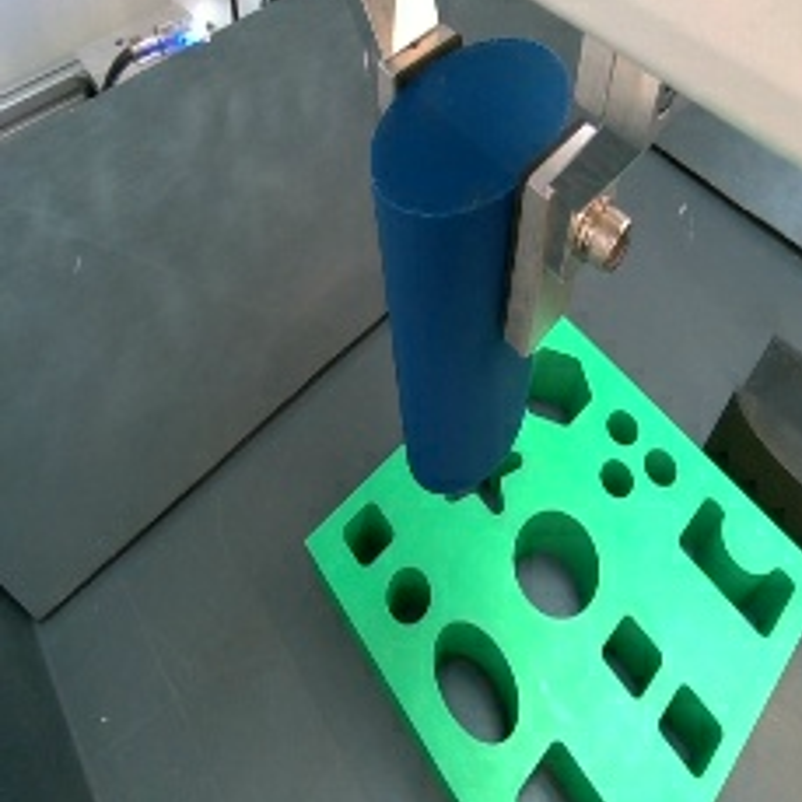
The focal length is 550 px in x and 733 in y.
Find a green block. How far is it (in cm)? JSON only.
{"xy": [579, 639], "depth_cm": 31.3}
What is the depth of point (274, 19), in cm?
73.0
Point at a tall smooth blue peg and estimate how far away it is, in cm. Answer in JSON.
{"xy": [457, 271], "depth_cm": 12.3}
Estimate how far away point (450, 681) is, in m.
0.346
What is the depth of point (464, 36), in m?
0.710
